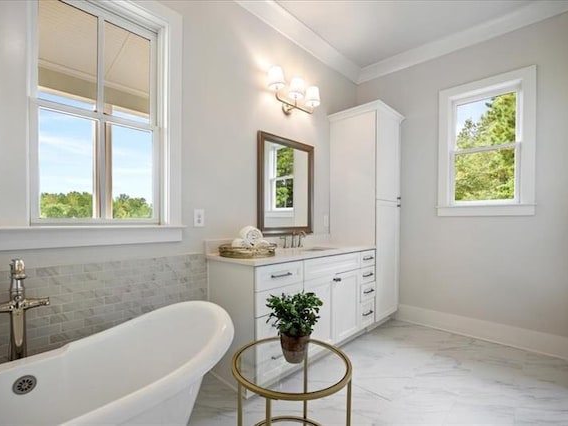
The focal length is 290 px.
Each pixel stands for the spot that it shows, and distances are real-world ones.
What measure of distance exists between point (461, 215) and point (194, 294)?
8.31 feet

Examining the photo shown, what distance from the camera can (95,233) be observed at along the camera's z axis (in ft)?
5.15

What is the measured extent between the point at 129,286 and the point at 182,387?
3.04 ft

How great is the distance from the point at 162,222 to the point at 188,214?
0.17m

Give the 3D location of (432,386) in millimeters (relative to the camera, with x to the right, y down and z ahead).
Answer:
(986, 1153, 1968)

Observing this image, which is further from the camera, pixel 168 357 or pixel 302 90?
pixel 302 90

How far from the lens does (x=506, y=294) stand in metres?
2.63

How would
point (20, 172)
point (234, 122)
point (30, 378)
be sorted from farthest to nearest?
point (234, 122) > point (20, 172) > point (30, 378)

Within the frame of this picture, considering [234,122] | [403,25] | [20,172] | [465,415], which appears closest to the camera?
[20,172]

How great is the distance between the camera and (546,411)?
1.71 metres

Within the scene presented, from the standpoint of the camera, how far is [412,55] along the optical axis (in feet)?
10.4

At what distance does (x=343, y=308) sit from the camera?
245 cm

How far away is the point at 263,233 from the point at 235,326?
816 millimetres

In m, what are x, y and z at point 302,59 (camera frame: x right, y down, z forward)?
(0.18, -1.52, 2.92)

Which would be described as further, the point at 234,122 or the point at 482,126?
the point at 482,126

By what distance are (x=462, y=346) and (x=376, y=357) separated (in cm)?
84

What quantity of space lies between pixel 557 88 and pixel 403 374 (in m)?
2.56

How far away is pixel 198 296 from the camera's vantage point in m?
2.04

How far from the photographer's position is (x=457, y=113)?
118 inches

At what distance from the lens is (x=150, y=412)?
0.93 meters

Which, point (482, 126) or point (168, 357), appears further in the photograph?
point (482, 126)

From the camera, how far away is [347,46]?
308 cm

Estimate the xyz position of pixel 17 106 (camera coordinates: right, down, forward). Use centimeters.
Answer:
(-127, -51, 139)
